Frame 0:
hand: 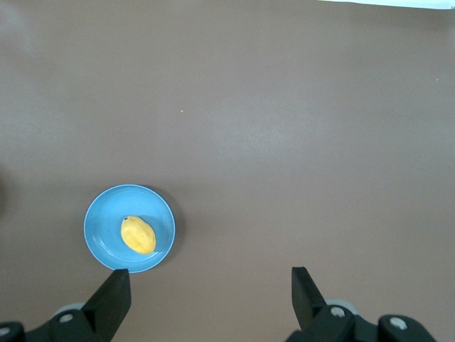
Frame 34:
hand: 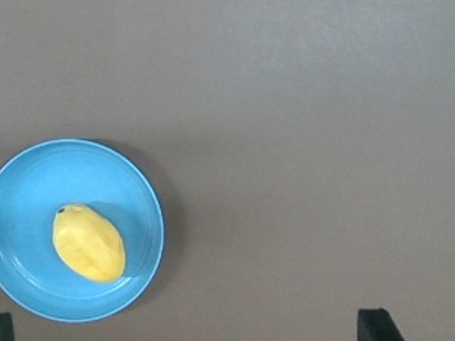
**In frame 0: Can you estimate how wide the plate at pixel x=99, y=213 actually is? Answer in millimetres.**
198 mm.

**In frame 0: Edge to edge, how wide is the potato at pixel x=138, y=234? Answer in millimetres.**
60 mm.

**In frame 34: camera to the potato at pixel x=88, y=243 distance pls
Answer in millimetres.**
584 mm.

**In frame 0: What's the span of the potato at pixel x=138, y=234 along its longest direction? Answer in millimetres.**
90 mm.

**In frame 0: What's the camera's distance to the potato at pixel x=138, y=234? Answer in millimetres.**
571 mm.

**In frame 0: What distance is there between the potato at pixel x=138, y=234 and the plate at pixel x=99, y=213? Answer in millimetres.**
114 mm.

